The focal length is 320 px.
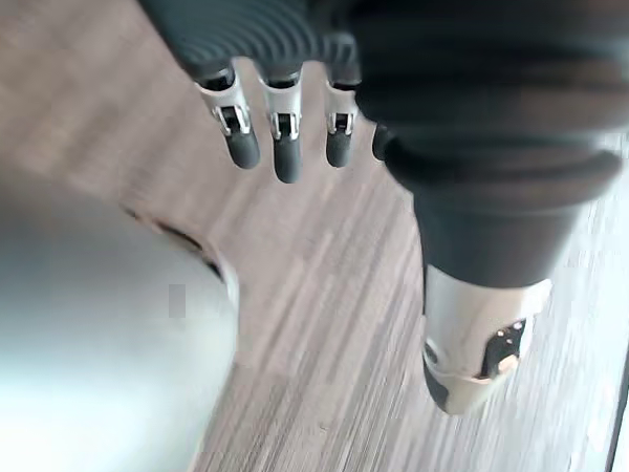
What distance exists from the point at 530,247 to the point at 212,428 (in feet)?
2.377

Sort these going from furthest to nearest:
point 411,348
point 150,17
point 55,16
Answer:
point 411,348
point 55,16
point 150,17

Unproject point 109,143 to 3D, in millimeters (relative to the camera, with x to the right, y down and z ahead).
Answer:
(-322, -146, 519)

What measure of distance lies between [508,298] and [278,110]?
0.141 meters

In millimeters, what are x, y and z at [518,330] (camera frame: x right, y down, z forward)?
(44, 20, 66)

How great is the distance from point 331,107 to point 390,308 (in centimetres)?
84.1

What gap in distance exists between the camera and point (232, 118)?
0.170 meters

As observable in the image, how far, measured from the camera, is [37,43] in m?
0.463

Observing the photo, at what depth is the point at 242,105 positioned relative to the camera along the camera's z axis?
0.166 meters

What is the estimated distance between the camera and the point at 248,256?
65.9 centimetres

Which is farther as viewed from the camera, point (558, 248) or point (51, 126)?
point (51, 126)

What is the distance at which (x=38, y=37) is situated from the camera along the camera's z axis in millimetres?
463

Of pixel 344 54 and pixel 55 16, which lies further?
pixel 55 16

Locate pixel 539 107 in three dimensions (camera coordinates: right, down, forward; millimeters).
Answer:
(30, -17, 42)

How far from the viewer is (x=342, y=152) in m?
0.199

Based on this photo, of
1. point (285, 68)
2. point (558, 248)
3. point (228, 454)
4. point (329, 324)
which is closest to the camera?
point (558, 248)

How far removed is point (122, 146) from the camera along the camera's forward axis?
528mm

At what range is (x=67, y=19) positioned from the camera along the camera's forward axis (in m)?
0.480

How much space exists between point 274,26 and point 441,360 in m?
0.084

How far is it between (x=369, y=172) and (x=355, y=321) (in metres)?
0.405

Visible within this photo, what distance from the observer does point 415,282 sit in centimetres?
99.5

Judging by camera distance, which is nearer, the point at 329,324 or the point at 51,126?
the point at 51,126

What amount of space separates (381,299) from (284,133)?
0.789 metres
